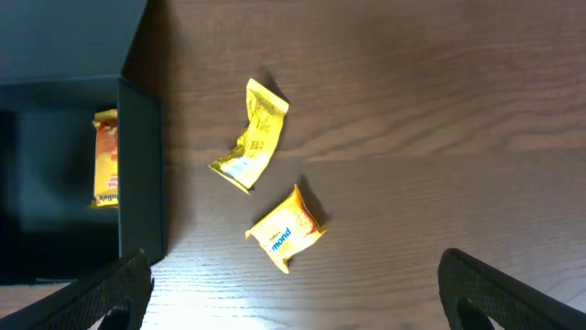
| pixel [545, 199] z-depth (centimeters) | 33 |
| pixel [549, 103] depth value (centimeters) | 33 |
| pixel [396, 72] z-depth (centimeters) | 34 |
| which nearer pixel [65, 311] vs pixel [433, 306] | pixel [65, 311] |
